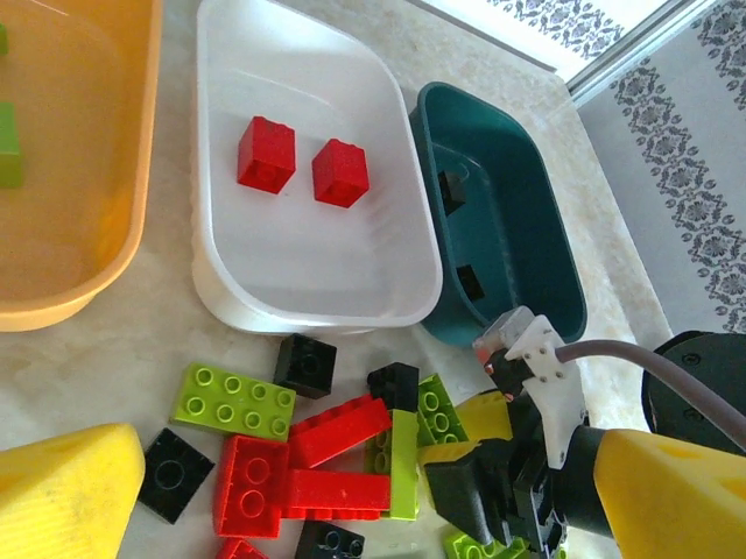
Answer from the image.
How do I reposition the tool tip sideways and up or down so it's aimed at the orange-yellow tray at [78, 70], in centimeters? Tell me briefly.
18.6 cm to the left and 6.7 cm up, roughly.
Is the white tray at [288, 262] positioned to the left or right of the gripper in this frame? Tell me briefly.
Hmm, left.
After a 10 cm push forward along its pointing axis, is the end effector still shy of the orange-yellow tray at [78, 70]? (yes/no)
Yes.
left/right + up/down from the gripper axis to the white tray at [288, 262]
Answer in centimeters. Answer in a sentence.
To line the gripper up with the white tray at [288, 262] in its own frame, it should move 5.7 cm to the left and 5.8 cm down.
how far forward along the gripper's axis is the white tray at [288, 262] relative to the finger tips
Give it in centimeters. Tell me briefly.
Estimated 23.1 cm.
